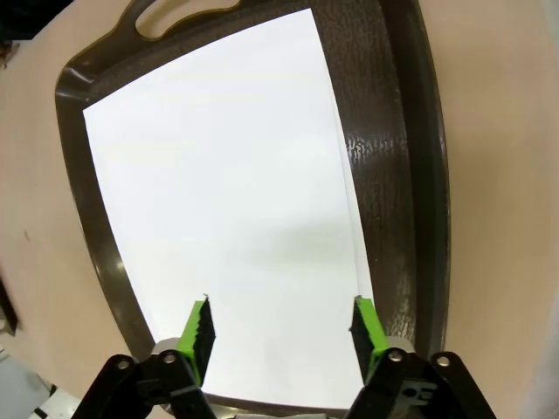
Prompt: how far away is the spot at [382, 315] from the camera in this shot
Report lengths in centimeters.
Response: Close to 20.4 centimeters.

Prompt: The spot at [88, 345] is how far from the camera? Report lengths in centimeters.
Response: I'd say 36.6 centimeters.

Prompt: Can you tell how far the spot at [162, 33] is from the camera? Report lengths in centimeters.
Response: Depth: 18.6 centimeters.

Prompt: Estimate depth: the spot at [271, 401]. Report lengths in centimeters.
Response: It's about 27.0 centimeters away.

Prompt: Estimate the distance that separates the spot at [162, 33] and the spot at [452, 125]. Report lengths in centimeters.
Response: Straight line: 20.3 centimeters.

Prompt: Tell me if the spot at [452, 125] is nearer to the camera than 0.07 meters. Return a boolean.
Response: false

